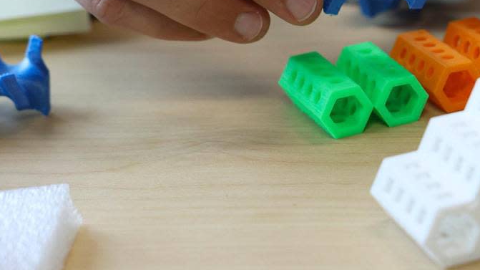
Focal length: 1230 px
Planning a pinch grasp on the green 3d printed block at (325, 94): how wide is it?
22 millimetres

